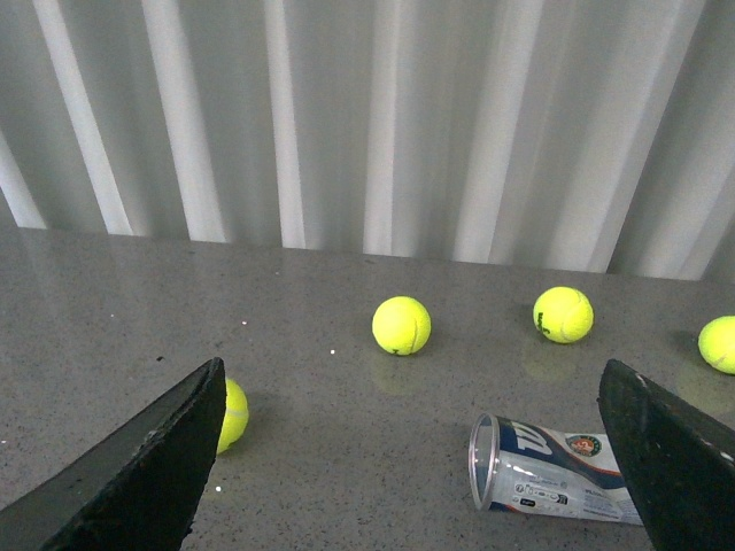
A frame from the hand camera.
the point at x=695, y=433 depth value (meters): 0.075
the point at x=657, y=215 ↔ the point at x=552, y=262 distance (meters): 0.169
measured depth of the point at x=552, y=262 (meters): 0.761
camera-to-point at x=214, y=396 distance (meters): 0.094
measured depth of the point at x=75, y=20 (meters): 0.611
measured depth of the point at x=657, y=215 (meters): 0.709
the point at x=296, y=35 depth estimate (meters): 0.604
